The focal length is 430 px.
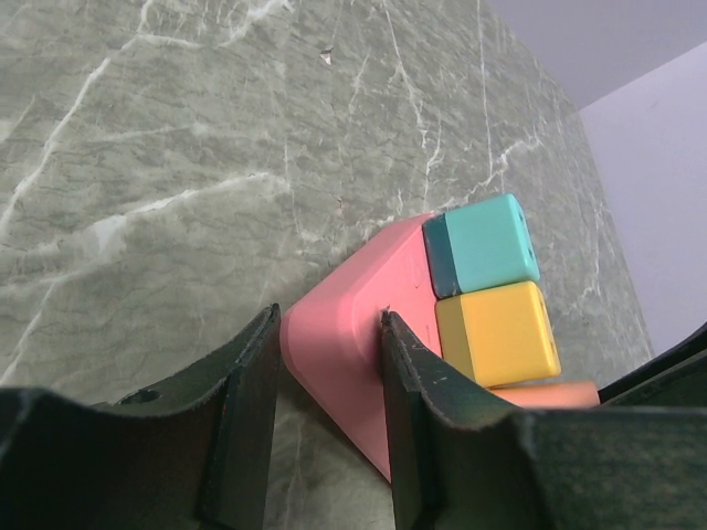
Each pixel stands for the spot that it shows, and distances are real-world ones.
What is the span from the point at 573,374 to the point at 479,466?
39.7 centimetres

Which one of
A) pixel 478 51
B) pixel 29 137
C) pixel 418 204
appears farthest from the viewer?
pixel 478 51

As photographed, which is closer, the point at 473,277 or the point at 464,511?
the point at 464,511

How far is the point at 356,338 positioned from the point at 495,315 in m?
0.076

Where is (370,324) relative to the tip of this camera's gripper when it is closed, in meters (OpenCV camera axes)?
(0.012, 0.002, 0.001)

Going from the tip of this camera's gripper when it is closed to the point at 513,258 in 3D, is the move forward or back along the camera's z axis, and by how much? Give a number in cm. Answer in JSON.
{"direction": "forward", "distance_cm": 3.9}

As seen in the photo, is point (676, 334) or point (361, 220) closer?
point (361, 220)

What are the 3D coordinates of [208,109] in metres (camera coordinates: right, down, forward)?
(-0.065, -0.072, 0.195)

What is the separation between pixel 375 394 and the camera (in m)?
0.148

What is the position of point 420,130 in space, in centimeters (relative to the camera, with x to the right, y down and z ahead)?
(5.2, -10.4, 32.8)

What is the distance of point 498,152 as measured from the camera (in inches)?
16.78

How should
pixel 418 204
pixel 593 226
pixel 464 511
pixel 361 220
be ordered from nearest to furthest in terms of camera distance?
pixel 464 511 < pixel 361 220 < pixel 418 204 < pixel 593 226

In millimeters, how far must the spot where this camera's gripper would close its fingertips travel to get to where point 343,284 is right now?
15

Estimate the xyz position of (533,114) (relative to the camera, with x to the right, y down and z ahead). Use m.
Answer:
(0.233, -0.198, 0.554)

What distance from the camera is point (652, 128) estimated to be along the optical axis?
693 mm

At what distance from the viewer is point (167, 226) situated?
0.541ft

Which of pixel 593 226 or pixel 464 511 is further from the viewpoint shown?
pixel 593 226

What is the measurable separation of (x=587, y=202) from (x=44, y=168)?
0.637 meters

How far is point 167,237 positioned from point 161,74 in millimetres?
75

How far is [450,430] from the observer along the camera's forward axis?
45mm

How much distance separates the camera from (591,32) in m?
0.631

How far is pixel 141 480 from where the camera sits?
54mm

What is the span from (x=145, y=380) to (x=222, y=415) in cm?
8.1

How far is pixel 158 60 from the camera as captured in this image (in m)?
0.185

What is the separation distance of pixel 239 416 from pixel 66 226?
0.099 m

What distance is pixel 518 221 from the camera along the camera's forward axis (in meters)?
0.193

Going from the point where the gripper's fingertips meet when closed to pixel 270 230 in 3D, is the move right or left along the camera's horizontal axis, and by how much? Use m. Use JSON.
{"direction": "left", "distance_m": 0.032}
